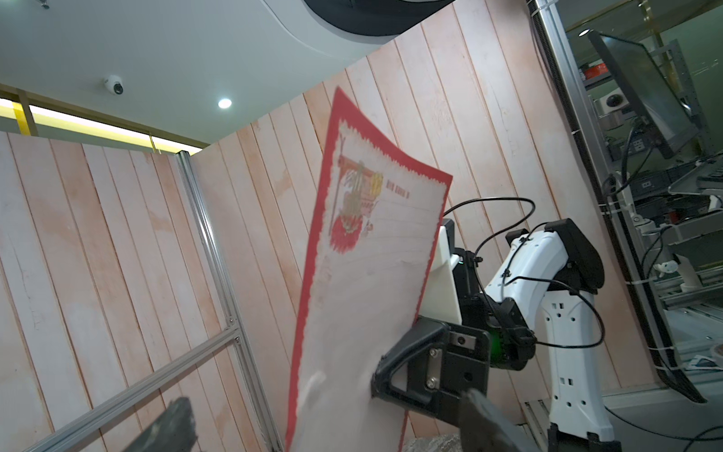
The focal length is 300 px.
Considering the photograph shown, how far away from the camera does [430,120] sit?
0.779 metres

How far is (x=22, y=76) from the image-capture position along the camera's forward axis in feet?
5.193

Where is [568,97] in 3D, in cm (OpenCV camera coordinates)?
(41.4, -24.4, 67.7)

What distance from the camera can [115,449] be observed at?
526 mm

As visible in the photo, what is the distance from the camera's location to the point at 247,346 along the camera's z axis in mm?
903

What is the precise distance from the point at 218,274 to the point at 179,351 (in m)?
0.239

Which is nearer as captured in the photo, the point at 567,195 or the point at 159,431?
the point at 159,431

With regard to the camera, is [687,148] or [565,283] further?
[687,148]

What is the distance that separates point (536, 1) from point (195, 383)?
1.129 meters

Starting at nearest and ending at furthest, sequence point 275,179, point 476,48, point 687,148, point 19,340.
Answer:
point 19,340
point 687,148
point 476,48
point 275,179

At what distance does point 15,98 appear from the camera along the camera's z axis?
5.365 ft

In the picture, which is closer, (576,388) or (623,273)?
(576,388)

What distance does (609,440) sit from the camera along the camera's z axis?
1.477 feet

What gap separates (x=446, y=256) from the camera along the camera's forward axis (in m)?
0.257

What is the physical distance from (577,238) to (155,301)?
34.57 inches

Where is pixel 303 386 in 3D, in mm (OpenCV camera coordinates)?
(-25, 63, 123)

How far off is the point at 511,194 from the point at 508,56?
289mm

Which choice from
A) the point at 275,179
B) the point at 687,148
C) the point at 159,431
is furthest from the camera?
the point at 275,179

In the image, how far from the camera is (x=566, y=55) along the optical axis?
67.1cm

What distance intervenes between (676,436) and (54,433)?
1067 mm

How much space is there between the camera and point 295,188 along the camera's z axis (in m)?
0.864

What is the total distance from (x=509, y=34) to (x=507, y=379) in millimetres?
745

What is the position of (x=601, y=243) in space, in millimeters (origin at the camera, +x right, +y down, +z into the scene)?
(504, 37, 710)
